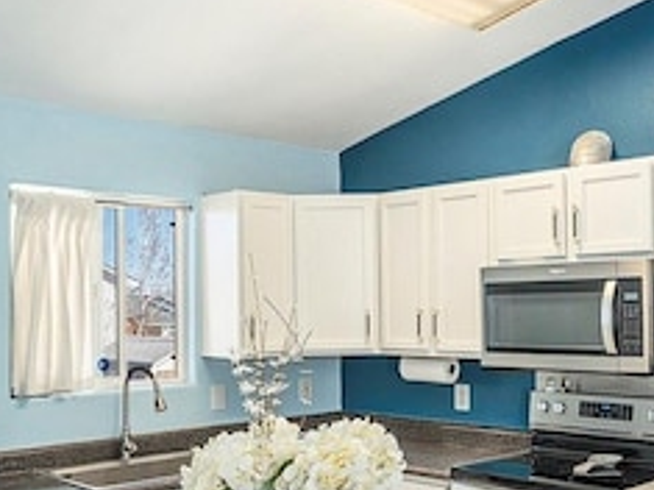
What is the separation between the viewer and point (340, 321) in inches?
159

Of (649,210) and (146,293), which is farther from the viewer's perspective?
(146,293)

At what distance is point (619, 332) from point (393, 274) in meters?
1.31

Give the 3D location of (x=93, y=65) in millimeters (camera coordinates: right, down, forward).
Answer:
(-923, -704, 3407)

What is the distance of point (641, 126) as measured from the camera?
3431 mm

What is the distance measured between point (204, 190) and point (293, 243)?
1.77 feet

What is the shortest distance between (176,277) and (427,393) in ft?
4.62

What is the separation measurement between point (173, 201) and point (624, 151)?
2.12m

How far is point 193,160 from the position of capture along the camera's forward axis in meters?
4.15

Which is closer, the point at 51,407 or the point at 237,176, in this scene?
the point at 51,407

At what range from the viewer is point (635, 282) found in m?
2.95

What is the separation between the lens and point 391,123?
4435 millimetres

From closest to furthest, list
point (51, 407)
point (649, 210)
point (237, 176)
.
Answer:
point (649, 210), point (51, 407), point (237, 176)

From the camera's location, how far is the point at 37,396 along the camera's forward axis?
3.53m

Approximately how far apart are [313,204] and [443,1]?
1.29 m

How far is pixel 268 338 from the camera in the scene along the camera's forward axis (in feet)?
12.8

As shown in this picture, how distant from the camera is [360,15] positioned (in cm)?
333

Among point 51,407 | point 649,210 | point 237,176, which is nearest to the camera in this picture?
point 649,210

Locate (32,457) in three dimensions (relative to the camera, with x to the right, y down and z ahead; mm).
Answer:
(-1238, 911, 3477)

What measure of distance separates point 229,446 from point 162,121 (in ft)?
9.71

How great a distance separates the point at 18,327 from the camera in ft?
11.5

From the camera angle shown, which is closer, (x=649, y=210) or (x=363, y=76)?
(x=649, y=210)

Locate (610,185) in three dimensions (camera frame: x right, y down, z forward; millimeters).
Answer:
(1120, -228, 3146)
